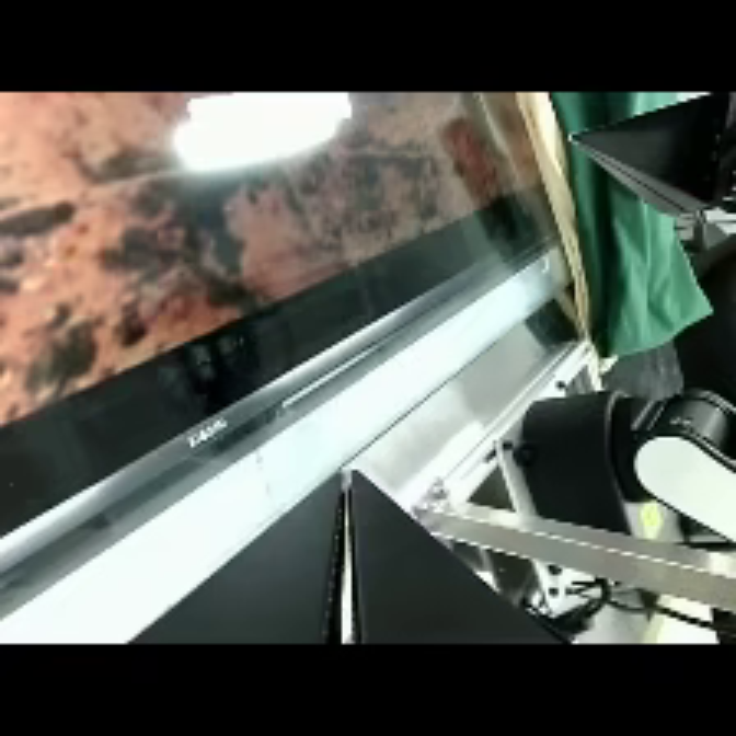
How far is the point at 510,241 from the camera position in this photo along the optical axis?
0.74 m

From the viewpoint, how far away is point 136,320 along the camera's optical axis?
0.39 m

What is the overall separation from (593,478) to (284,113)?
1.127 ft

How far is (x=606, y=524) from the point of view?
0.60 meters

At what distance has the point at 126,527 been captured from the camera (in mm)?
362

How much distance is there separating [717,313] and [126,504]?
1395 millimetres

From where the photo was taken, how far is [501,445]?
0.60m

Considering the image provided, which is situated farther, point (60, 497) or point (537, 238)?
point (537, 238)

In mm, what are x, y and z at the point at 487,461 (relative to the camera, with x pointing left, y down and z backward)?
(-107, 60, -585)

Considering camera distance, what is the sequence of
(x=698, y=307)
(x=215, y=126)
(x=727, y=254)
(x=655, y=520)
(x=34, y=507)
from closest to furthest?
1. (x=34, y=507)
2. (x=215, y=126)
3. (x=655, y=520)
4. (x=698, y=307)
5. (x=727, y=254)

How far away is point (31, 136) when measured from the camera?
36.3cm

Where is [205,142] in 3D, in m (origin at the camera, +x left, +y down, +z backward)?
(0.079, -0.136, -0.450)

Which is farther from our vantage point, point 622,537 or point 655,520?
point 655,520

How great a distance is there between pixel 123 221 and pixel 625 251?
53.9 centimetres

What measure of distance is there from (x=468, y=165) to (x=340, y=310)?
0.25m

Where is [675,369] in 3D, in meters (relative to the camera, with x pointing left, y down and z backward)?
(-0.448, -0.015, -1.064)

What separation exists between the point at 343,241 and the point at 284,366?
0.11m

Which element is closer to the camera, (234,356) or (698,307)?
(234,356)

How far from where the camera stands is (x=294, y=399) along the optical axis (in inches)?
18.59

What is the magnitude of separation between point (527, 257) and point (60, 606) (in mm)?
555

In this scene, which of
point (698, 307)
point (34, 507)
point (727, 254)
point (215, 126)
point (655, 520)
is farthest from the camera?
point (727, 254)

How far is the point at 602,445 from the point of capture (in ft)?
1.90

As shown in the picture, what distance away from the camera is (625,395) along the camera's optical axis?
0.62 meters
